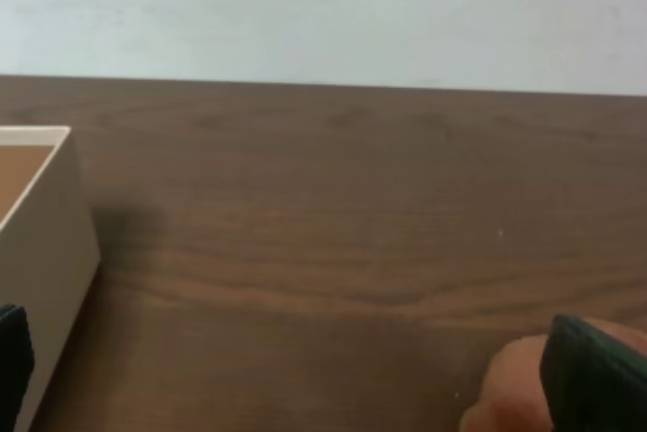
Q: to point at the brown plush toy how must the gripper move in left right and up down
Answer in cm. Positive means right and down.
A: +9.1, +11.6
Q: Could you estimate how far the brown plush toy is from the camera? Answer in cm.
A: 21.4
